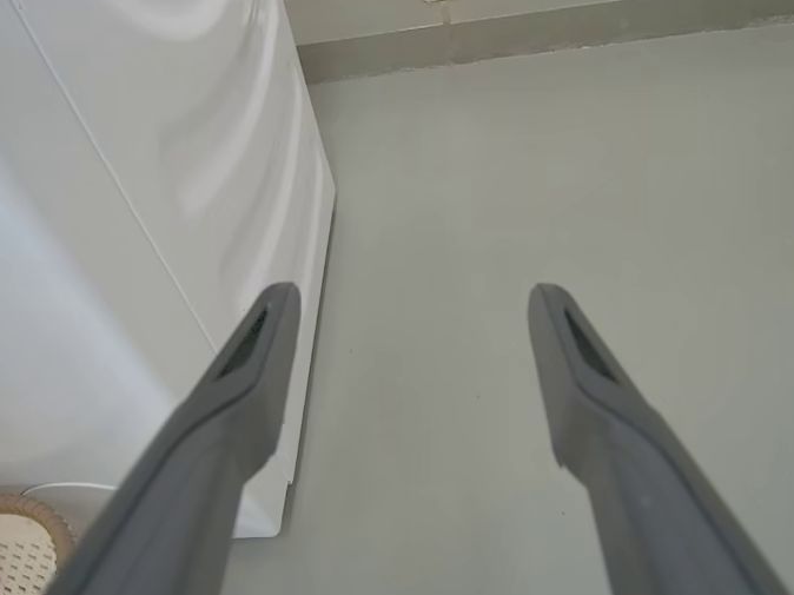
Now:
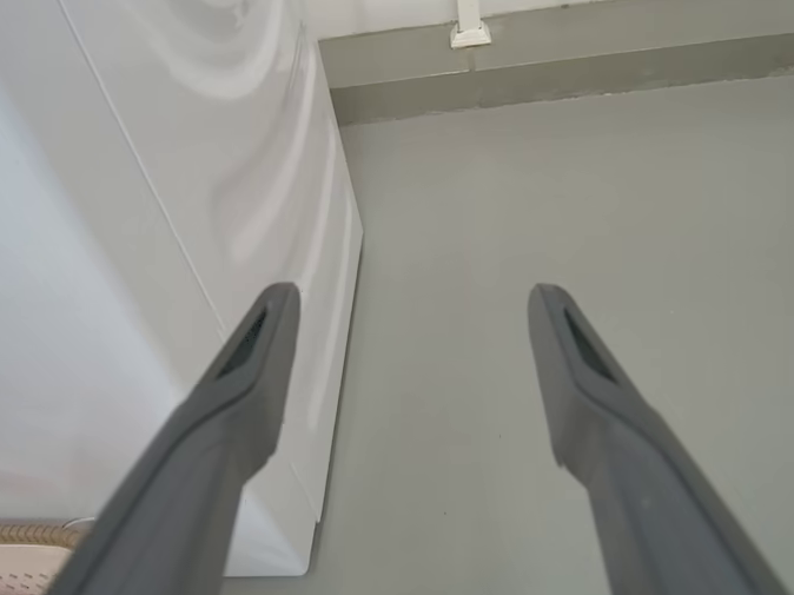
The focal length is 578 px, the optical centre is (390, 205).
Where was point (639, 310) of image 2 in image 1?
[615, 263]
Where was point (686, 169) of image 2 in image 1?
[663, 121]
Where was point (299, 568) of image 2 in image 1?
[272, 529]
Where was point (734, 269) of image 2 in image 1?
[711, 220]
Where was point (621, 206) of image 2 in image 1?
[598, 160]
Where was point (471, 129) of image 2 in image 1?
[446, 84]
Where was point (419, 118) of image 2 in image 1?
[393, 74]
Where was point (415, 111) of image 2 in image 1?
[388, 67]
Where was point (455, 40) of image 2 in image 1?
out of view
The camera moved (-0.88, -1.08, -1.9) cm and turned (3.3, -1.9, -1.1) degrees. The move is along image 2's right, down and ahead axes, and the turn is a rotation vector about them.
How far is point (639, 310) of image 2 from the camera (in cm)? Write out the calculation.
Same point in image 1: (615, 263)
Lens distortion: small
Without the rotation = (615, 263) rotated by (-3.3, 1.9, 1.1) degrees = (638, 302)
Disparity in y = 302 - 310 = -8 px, too small to triangulate
Depth ≈ 57.9 cm
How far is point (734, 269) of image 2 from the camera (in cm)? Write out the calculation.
Same point in image 1: (711, 220)
Lens distortion: small
Without the rotation = (711, 220) rotated by (-3.3, 1.9, 1.1) degrees = (737, 261)
Disparity in y = 261 - 269 = -8 px, too small to triangulate
Depth ≈ 59.6 cm
